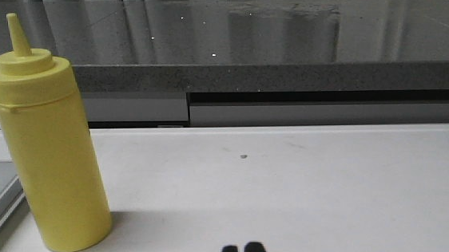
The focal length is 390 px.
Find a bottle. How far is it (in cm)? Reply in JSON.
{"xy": [35, 100], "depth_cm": 28.1}
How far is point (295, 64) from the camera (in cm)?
52.9
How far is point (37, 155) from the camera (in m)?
0.298
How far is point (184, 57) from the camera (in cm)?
56.3
